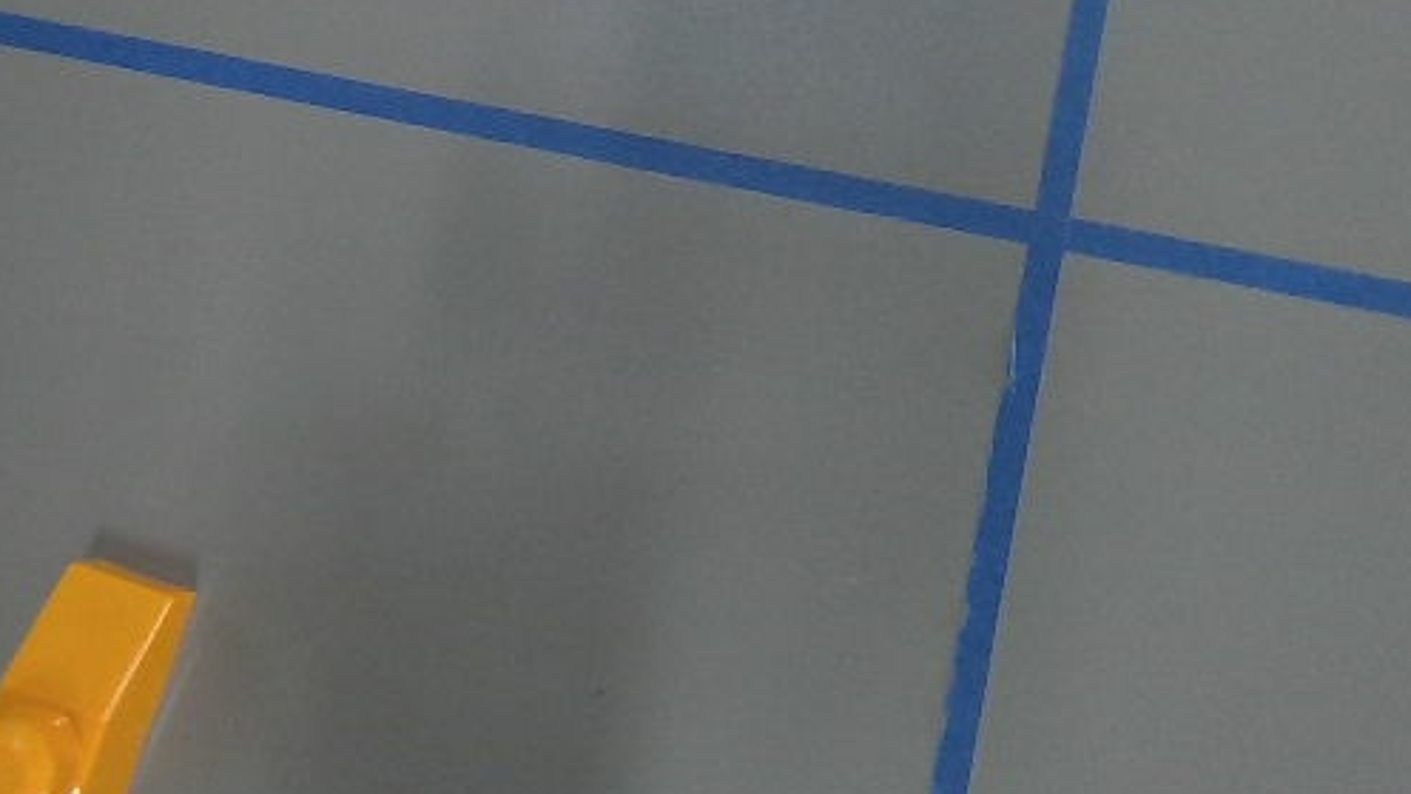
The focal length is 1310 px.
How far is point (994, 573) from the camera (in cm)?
36.3
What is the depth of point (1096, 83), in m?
0.379
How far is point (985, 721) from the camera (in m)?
0.358
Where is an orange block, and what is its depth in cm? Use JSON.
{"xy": [52, 758], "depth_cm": 32.2}
